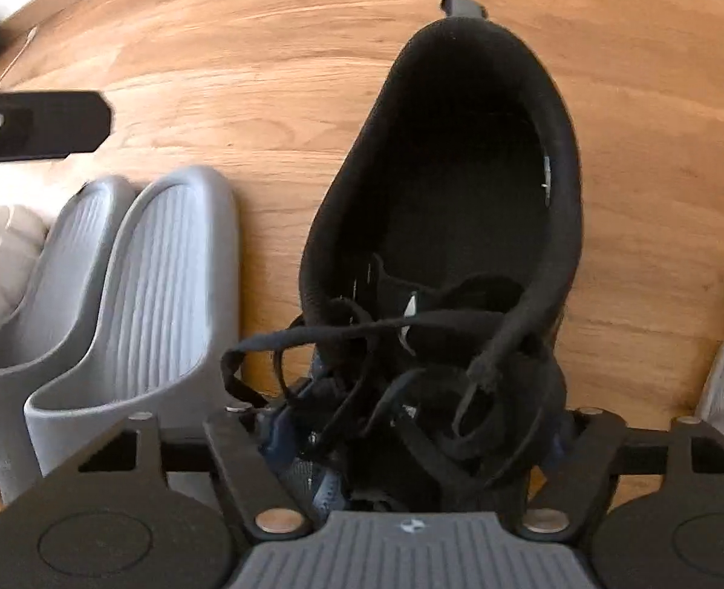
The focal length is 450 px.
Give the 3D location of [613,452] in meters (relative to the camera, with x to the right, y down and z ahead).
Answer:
(0.046, 0.030, 0.072)

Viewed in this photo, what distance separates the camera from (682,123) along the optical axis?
172mm

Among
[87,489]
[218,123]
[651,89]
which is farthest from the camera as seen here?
[218,123]

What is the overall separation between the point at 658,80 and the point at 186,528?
0.854 ft

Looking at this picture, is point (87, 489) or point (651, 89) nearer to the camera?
point (87, 489)

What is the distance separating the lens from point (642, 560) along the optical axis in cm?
4.2

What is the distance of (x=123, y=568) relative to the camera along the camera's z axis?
46 mm

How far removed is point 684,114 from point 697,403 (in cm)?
14.2

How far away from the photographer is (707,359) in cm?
14.4

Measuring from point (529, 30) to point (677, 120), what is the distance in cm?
10.0

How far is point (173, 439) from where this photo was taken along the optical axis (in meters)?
0.085

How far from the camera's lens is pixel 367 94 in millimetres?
242

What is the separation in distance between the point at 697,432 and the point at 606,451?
2.4 centimetres

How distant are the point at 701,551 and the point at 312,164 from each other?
0.236 m

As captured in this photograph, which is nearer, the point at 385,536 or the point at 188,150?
the point at 385,536

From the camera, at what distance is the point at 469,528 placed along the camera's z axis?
56 millimetres

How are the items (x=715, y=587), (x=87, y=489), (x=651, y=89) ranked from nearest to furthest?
(x=715, y=587)
(x=87, y=489)
(x=651, y=89)

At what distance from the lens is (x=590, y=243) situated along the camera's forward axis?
0.578 ft

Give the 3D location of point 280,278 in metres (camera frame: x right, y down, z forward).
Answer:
(-0.041, -0.008, 0.226)

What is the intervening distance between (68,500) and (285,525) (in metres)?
0.037

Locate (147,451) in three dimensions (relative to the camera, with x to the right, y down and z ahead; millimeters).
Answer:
(-42, 30, 77)

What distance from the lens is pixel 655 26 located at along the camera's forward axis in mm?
188

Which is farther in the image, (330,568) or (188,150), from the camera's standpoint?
(188,150)
